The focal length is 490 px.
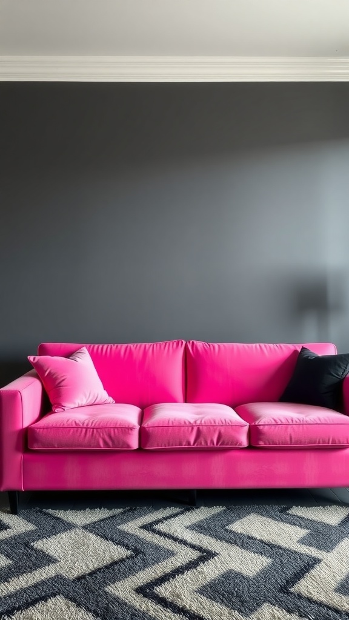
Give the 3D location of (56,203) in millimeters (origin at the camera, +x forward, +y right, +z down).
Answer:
(3689, -891, -804)

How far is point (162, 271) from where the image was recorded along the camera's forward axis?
3697 mm

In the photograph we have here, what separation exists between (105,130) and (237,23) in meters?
1.19

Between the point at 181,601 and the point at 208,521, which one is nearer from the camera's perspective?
the point at 181,601

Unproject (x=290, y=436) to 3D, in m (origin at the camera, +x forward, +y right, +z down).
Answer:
(2.48, 0.59, 0.64)

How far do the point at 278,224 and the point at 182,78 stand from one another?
1.34 m

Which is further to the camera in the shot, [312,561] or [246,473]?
[246,473]

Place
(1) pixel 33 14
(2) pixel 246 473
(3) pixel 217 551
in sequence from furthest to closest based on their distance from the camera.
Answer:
(1) pixel 33 14, (2) pixel 246 473, (3) pixel 217 551

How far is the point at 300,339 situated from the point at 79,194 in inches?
78.5

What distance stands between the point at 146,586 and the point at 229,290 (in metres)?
2.32

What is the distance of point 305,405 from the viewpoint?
2.88m

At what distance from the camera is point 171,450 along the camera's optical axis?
8.19 feet

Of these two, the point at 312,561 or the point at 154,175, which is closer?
the point at 312,561

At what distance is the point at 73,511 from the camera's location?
2.48m

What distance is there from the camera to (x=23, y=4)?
312 cm

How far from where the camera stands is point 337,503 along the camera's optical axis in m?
2.60

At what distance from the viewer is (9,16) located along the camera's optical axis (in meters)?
3.23

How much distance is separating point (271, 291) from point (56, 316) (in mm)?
1619

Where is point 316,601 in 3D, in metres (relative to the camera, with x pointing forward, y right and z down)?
(1.66, 0.48, 0.98)

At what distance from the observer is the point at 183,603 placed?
164 cm

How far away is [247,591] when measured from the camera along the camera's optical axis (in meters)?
1.71

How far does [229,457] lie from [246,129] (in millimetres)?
2499

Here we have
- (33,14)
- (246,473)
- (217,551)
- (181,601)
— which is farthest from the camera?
(33,14)
